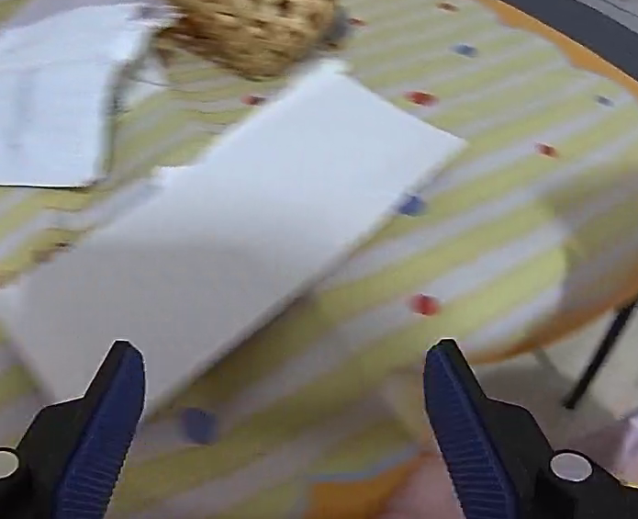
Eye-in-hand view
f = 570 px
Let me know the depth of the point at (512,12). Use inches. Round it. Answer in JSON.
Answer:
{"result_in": 16}
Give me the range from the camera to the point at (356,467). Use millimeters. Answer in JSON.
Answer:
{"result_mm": 191}
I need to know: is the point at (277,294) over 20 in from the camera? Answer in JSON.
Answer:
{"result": false}
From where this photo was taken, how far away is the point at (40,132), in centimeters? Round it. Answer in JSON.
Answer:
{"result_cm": 24}
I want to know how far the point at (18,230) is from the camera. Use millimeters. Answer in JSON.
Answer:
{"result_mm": 224}
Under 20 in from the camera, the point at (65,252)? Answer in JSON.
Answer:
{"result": true}
